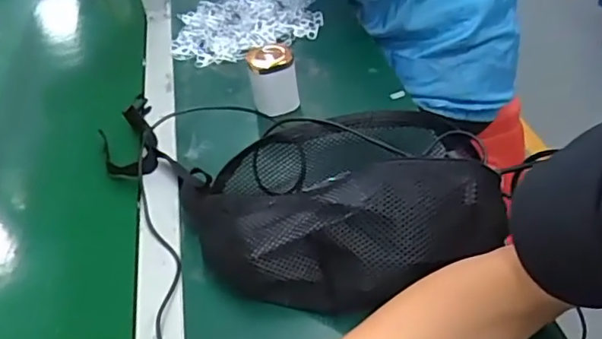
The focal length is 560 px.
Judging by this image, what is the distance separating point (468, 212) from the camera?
48.9 centimetres

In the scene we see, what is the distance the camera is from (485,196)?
19.38 inches

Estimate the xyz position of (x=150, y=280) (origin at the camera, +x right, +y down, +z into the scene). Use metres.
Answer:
(-0.141, 0.105, 0.528)

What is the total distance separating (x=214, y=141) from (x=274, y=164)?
0.169m

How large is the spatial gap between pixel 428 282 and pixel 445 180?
0.096 meters

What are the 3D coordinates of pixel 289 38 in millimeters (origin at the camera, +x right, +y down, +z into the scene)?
(-18, -199, 852)

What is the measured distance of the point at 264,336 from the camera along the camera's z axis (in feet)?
1.577

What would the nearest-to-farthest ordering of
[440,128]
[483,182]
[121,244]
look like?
1. [483,182]
2. [440,128]
3. [121,244]

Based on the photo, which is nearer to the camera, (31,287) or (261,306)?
(261,306)

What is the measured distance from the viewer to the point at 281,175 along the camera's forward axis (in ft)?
1.782

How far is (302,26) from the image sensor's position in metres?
0.862

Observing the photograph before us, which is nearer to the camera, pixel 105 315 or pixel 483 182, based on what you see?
pixel 483 182

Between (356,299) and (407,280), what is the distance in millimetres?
45

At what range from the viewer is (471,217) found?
49.0cm

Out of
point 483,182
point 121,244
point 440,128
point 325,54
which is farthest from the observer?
point 121,244

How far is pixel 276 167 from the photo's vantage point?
541 millimetres

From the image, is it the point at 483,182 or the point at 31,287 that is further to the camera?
the point at 31,287

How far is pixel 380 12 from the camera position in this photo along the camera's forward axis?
897 millimetres

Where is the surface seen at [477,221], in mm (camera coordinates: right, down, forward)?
(155, 46, 493)

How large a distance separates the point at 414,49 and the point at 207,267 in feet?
1.858

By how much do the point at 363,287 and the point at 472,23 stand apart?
60.6cm

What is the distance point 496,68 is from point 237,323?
682 millimetres

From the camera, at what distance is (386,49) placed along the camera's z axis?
94.1 centimetres
